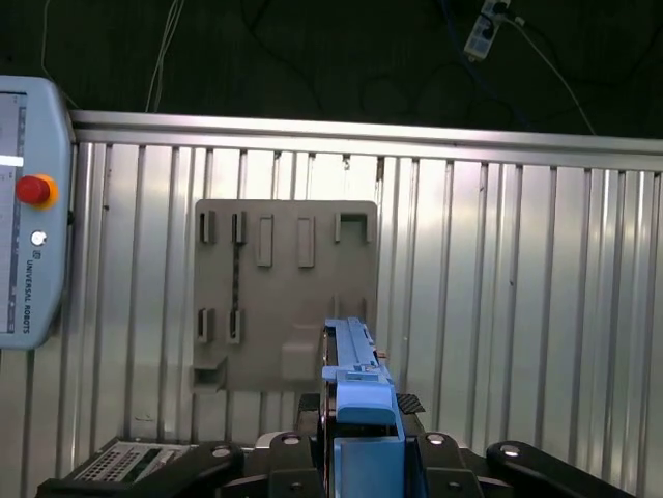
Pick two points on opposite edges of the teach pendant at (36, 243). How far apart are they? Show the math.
Real span ≈ 29.0 cm
Edge pixels: (36, 78), (36, 346)
Apparent span = 346 - 78 = 268 px
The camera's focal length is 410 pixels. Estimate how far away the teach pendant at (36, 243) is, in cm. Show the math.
Distance = focal length × real span / apparent span = 410 × 29.0 / 268 = 44.4 cm
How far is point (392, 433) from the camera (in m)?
0.126
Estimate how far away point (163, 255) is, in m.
0.477
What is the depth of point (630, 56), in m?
1.296
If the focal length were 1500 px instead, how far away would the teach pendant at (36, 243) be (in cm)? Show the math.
Distance = focal length × real span / apparent span = 1500 × 29.0 / 268 = 162.3 cm
